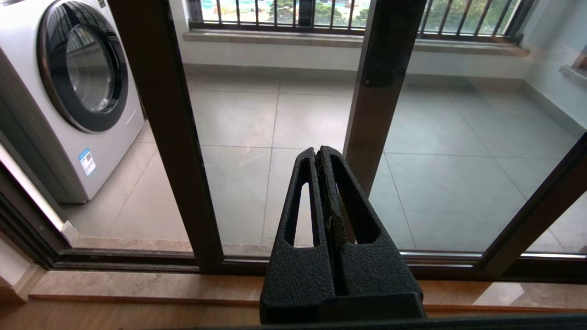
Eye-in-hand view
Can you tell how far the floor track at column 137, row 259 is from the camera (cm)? around 99.9 cm
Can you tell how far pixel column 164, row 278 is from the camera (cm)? around 96.3 cm
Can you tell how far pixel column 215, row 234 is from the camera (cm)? around 84.5 cm
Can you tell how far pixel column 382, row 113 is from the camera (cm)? around 57.1 cm
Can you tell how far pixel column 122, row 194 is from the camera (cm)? around 136.8 cm
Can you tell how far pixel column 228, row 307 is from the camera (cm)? around 91.6 cm
